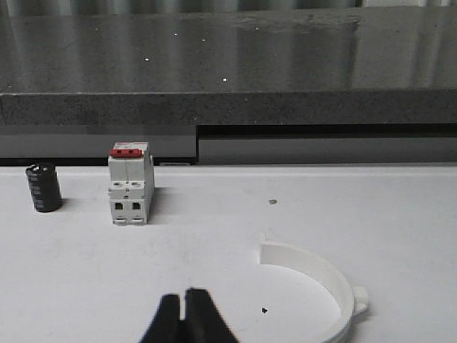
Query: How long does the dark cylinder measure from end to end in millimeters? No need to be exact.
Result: 53
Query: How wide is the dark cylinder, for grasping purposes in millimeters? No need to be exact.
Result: 27
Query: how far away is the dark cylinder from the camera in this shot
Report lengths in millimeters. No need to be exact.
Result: 476
